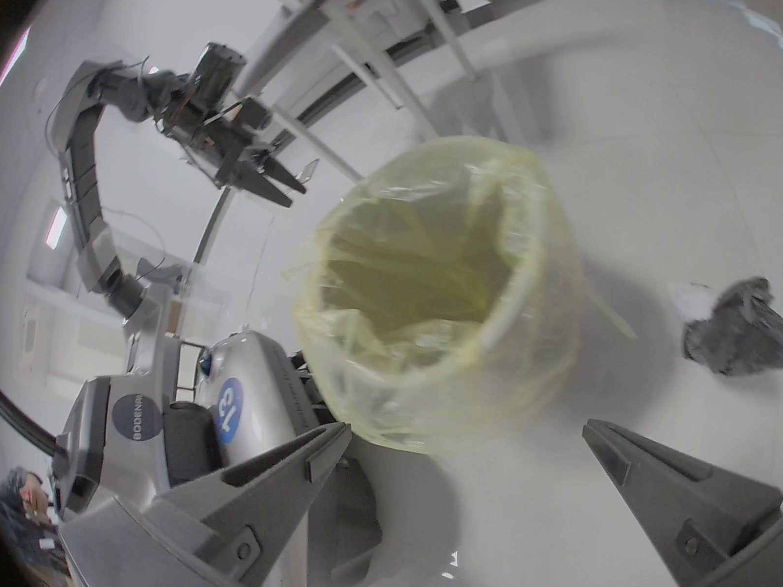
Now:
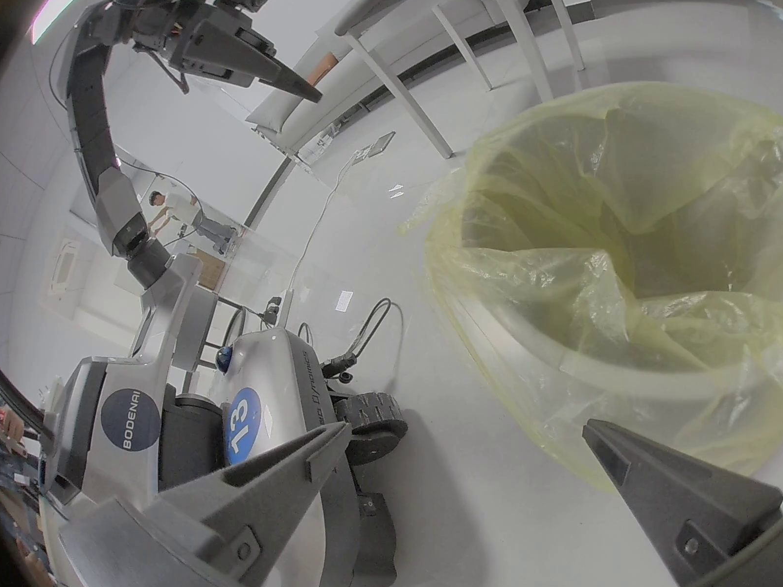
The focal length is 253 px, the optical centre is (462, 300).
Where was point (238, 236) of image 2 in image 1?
[189, 273]
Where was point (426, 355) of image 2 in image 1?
hidden
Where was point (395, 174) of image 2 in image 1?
[320, 203]
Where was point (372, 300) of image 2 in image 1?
hidden
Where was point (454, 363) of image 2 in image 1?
hidden
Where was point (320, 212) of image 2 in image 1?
[261, 244]
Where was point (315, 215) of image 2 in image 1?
[257, 248]
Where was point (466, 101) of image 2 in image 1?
[377, 122]
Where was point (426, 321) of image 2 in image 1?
hidden
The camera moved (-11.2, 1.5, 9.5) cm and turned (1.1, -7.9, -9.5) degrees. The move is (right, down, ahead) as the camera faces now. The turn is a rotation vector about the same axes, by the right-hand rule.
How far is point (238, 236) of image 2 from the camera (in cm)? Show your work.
Match in image 1: (189, 273)
Lens distortion: too large to triangulate
Depth ~ 273.4 cm
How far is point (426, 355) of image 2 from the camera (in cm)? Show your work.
Match in image 1: hidden, so can't triangulate
Depth ~ 44.3 cm
